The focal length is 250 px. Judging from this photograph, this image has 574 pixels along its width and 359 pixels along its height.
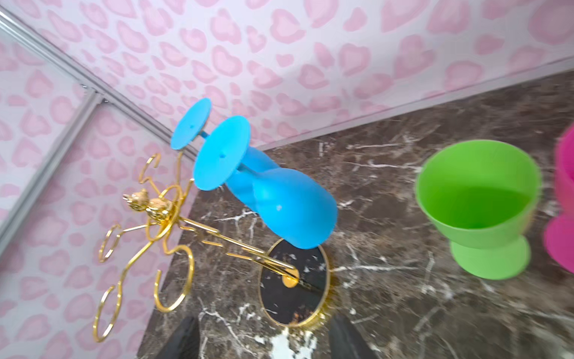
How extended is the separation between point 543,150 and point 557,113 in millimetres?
54

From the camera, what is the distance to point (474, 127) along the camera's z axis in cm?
42.9

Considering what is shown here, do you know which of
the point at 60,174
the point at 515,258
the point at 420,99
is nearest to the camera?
the point at 515,258

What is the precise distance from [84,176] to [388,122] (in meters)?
0.785

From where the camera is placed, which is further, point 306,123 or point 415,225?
point 306,123

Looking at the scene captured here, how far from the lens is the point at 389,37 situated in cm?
44.1

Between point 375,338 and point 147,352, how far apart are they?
0.607 metres

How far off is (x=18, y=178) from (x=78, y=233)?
0.596ft

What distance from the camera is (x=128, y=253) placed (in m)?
0.725

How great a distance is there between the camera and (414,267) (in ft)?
1.255

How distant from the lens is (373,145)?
1.717ft

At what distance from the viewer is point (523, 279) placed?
1.038 ft

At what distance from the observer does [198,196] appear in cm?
84.1

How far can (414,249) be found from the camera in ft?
1.292

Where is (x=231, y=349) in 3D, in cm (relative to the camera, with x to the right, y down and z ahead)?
(-11.2, 31.9, 49.0)

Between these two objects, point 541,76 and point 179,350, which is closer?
point 179,350

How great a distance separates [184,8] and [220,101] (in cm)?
22.1

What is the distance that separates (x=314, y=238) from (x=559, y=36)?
0.438 meters

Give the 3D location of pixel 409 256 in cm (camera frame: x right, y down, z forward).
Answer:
(18.0, 10.8, 39.3)

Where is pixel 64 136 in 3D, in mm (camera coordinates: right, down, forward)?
(-582, -105, 604)

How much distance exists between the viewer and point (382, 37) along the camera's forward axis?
44.3 centimetres

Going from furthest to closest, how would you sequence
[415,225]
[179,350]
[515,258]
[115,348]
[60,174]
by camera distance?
[115,348] → [60,174] → [415,225] → [515,258] → [179,350]

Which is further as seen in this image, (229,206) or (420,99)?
(229,206)
